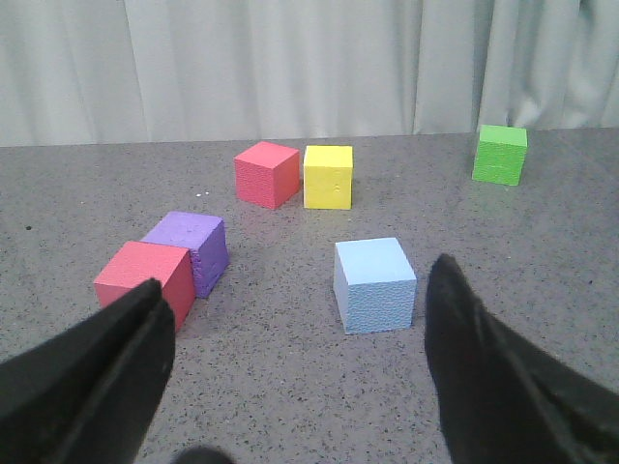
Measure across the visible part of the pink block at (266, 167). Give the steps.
True span ~ 8.8 cm
Opposite edges: (266, 142), (266, 207)
Apparent span = 207 - 142 = 65 px
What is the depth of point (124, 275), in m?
0.400
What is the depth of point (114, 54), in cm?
71.3
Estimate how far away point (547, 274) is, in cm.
49.2
